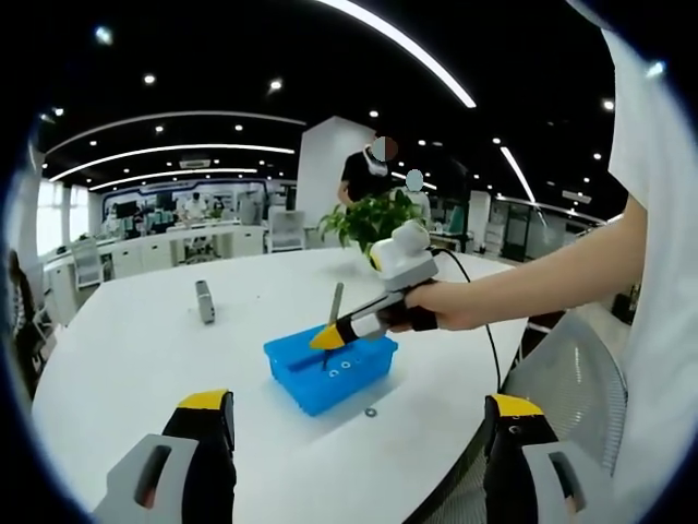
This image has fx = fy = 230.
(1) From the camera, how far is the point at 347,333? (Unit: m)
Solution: Roughly 0.268 m.
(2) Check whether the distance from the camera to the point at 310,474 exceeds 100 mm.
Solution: yes
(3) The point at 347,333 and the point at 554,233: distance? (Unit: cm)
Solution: 599.6 cm or so.
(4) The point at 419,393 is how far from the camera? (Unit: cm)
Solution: The camera is 30.3 cm from the point at 419,393.
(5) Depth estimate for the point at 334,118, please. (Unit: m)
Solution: I'd say 2.615 m.
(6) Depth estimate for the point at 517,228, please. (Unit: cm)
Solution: Roughly 464.6 cm from the viewpoint.
